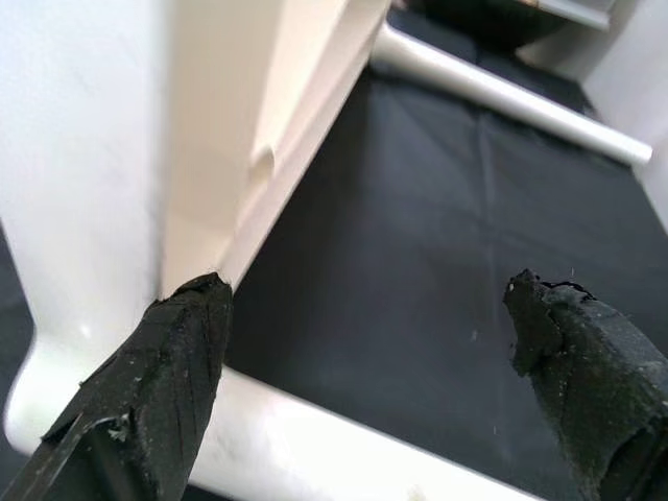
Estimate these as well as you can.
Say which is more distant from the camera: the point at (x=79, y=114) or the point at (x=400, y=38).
The point at (x=400, y=38)
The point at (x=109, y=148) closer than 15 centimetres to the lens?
Yep
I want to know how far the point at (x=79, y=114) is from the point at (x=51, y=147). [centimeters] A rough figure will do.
About 1 centimetre
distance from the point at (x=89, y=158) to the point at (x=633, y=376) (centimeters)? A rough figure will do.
About 10 centimetres
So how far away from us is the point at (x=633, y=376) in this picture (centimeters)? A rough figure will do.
About 6 centimetres
